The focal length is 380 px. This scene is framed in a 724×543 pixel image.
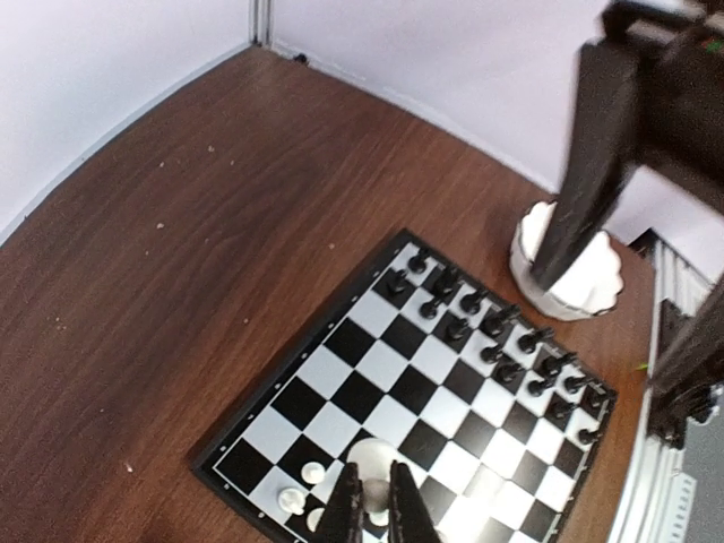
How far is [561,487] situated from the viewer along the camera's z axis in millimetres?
271

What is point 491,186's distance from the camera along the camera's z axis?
44.0cm

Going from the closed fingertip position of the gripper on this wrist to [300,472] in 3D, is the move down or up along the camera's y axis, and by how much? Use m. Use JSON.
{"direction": "down", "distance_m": 0.082}

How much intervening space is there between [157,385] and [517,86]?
523mm

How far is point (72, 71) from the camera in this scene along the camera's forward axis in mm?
292

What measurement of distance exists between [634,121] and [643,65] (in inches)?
0.68

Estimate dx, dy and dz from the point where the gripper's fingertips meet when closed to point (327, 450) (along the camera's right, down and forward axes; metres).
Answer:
(-0.034, 0.069, 0.164)

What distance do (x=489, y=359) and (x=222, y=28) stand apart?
58.1 centimetres

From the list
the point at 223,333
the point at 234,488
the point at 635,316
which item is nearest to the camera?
the point at 234,488

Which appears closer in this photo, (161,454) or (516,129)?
(161,454)

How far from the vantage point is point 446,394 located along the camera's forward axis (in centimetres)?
29.4

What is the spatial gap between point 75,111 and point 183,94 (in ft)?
0.490

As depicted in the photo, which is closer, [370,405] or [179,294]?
[370,405]

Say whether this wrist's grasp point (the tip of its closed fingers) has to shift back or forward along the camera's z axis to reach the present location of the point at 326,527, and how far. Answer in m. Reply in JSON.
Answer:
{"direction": "back", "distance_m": 0.030}

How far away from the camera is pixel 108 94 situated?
358 millimetres

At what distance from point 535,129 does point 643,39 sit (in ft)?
1.432

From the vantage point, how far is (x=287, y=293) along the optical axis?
0.327 meters

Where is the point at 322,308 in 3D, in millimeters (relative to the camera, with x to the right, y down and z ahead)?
(-42, 22, 326)

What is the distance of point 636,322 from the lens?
1.286 feet

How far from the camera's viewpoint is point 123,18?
309 millimetres

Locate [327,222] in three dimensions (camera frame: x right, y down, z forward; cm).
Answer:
(-4.4, -5.9, 36.9)

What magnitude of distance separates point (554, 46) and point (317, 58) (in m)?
0.370

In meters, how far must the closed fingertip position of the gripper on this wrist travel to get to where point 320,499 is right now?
0.182

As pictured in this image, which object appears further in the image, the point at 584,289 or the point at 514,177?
the point at 514,177

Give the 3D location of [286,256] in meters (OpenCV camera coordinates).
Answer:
(-0.078, -0.024, 0.343)

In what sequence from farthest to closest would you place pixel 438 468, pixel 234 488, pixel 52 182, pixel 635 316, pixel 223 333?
pixel 635 316 > pixel 52 182 > pixel 223 333 > pixel 438 468 > pixel 234 488

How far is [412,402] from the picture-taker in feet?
0.938
